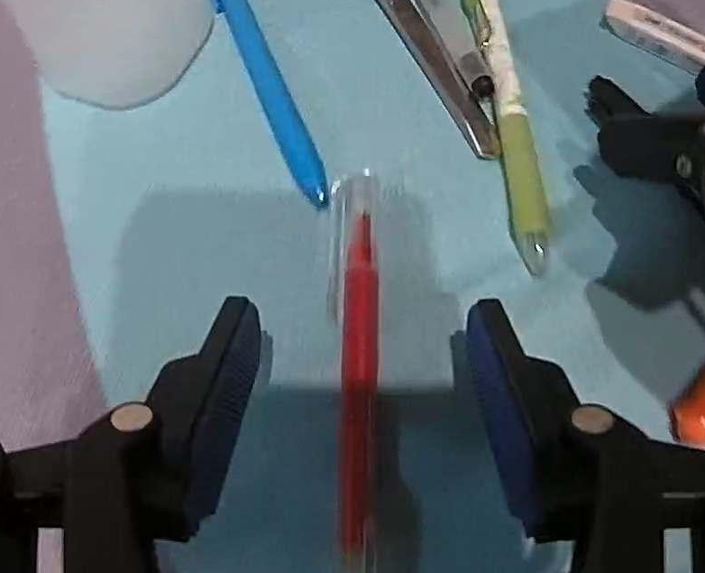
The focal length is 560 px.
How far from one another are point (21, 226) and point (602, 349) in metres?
0.188

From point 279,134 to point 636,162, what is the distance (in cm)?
10.9

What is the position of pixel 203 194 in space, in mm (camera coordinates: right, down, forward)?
(-47, -28, 168)

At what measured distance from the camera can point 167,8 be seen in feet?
0.523

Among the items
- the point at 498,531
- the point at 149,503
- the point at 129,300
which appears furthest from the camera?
the point at 129,300

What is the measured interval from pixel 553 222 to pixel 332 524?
109 millimetres

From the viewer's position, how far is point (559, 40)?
0.191 m

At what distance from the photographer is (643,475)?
6.8cm

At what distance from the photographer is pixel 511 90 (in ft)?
0.556

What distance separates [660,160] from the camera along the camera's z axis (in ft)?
0.415

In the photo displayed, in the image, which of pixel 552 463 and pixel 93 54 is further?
pixel 93 54

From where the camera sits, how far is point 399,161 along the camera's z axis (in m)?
0.171

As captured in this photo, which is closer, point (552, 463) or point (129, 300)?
point (552, 463)

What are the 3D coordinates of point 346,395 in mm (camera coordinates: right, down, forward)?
(-2, 28, 139)

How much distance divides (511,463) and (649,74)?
17.6 centimetres

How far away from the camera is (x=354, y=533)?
0.416 feet

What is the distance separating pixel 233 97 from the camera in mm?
182

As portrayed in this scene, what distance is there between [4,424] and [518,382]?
0.142 m

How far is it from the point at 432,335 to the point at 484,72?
0.094 metres

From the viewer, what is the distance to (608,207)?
164 millimetres

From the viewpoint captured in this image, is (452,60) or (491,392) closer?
(491,392)

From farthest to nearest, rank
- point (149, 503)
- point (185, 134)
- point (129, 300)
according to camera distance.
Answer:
point (185, 134) > point (129, 300) > point (149, 503)

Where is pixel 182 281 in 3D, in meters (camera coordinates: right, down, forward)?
(-0.050, 0.000, 0.157)
